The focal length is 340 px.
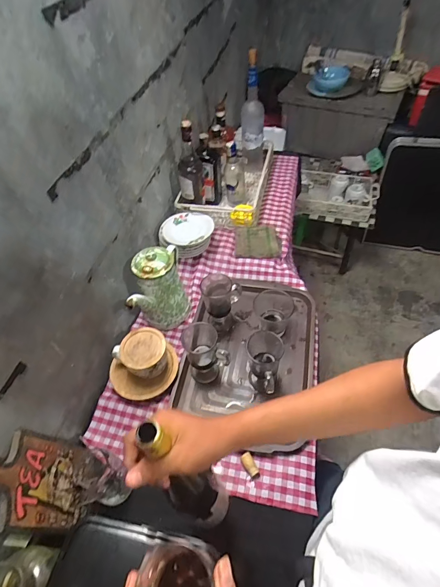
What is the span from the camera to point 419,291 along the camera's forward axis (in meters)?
1.86

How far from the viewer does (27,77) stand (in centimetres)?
47.8

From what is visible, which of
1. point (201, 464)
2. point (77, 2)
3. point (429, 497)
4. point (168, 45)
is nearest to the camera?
point (429, 497)

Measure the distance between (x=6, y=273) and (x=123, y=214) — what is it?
0.36 m

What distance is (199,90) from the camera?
115.5 centimetres

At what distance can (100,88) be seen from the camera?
2.128 feet

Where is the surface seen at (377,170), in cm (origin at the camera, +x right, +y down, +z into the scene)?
(81.4, -63.6, 173.1)

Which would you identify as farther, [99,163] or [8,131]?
[99,163]

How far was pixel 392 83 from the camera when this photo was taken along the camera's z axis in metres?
1.77

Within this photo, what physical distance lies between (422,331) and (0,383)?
1.80 meters

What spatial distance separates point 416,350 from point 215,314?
20.06 inches

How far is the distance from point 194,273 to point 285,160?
60.5 centimetres

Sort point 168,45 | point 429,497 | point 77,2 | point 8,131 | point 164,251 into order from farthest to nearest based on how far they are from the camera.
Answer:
1. point 168,45
2. point 164,251
3. point 77,2
4. point 8,131
5. point 429,497

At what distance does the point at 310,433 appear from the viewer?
15.65 inches

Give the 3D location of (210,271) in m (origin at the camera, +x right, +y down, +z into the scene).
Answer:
(-0.027, -0.065, 0.979)

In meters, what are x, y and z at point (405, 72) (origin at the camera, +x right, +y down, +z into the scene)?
(0.983, -1.172, 1.784)

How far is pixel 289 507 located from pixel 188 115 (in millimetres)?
1115

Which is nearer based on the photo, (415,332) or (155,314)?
(155,314)

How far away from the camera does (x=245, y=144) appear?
1162 mm

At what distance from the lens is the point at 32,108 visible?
0.49 m

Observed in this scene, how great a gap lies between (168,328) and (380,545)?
0.67m

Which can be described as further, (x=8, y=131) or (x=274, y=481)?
(x=274, y=481)

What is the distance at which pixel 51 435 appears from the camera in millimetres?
646
